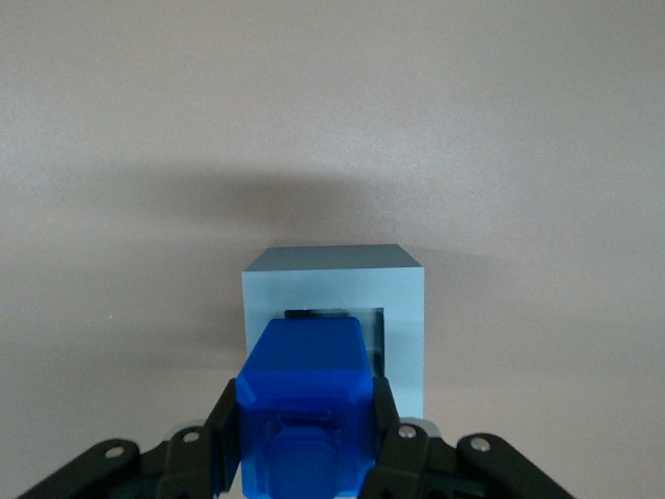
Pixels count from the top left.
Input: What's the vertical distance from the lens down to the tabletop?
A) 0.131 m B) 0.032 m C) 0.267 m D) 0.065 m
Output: C
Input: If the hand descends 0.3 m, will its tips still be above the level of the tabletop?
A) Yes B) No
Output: B
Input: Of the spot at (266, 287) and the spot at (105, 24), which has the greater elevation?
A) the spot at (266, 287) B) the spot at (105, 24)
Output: A
